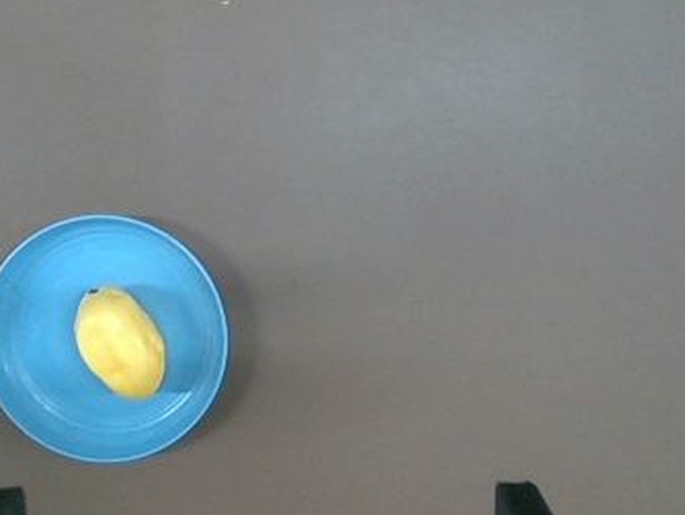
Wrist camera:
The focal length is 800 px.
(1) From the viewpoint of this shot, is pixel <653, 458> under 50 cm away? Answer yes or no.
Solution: no
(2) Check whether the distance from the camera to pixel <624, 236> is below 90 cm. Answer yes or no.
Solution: yes
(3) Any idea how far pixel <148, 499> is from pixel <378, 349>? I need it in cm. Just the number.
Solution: 22.6
